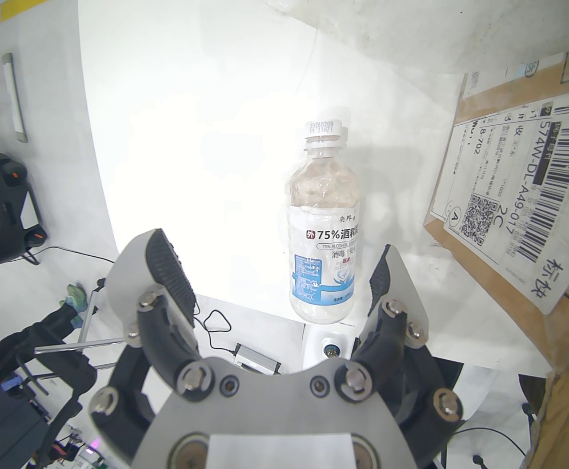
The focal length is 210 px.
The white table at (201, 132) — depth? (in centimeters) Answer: About 22.6cm
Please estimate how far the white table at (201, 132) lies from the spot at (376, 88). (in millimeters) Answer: About 174mm
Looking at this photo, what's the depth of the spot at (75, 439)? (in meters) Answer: About 2.563m
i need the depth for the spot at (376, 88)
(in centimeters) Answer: About 17.2cm
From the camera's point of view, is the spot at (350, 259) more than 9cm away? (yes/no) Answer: Yes
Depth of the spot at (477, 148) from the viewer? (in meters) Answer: About 0.131m
